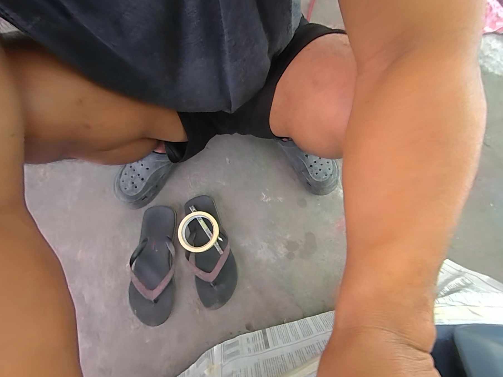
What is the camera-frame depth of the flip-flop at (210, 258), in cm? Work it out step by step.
Opposite edges: (190, 199), (224, 304)
Real size across the line of sight ≈ 27.5 cm
Size in the image = √((224 − 190)² + (304 − 199)²) = 110 px
Focal length ≈ 210 px
Distance from the camera = focal length × real size / size in the image = 210 × 27.5 / 110 = 52.5 cm
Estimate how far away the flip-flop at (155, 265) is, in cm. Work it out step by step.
Opposite edges: (154, 205), (152, 326)
Real size across the line of sight ≈ 29.4 cm
Size in the image = √((154 − 152)² + (326 − 205)²) = 121 px
Distance from the camera = focal length × real size / size in the image = 210 × 29.4 / 121 = 51.0 cm
